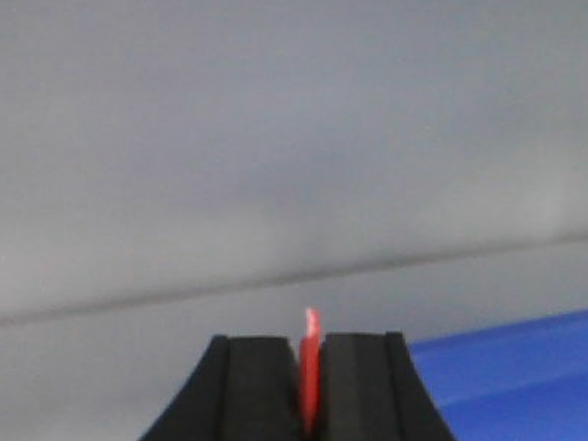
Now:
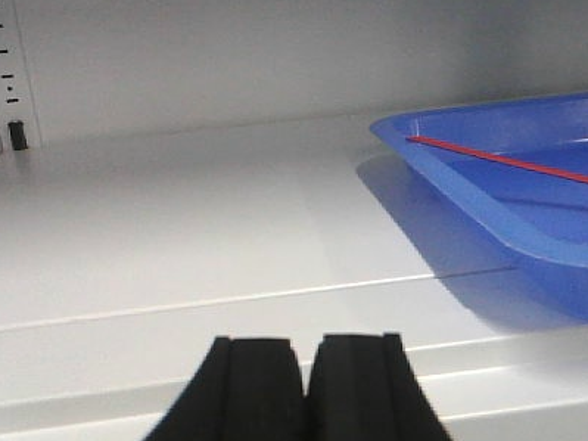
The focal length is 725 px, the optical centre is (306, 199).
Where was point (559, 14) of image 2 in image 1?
[375, 191]
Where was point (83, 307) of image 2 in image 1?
out of view
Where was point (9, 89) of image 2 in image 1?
out of view
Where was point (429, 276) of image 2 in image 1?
out of view
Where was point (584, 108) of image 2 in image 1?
hidden
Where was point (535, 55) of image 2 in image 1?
[352, 232]
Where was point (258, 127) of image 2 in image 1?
[39, 329]
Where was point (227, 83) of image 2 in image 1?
[1, 274]
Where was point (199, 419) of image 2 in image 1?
on the gripper
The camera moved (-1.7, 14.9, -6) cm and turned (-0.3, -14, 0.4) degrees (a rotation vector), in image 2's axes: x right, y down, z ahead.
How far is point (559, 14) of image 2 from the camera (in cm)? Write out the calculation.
Match in image 1: (375, 191)
Lens distortion: small
With the camera's turn undone = (375, 191) rotated by (0.3, 14, -0.4) degrees = (562, 185)
Disparity in y = 185 - 14 = 171 px
Pixels from centre = 185 - 199 = -14 px
Depth = (focal length * move down - pixels from centre * move ahead) / disparity = (725 * 14.9 - (-14) * (-6)) / 171 = (10802.5 - 84) / 171 = 10718.5 / 171 = 62.7 cm
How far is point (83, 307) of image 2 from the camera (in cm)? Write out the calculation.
Match in image 1: out of view, so can't triangulate
Estimated depth ≈ 29.0 cm
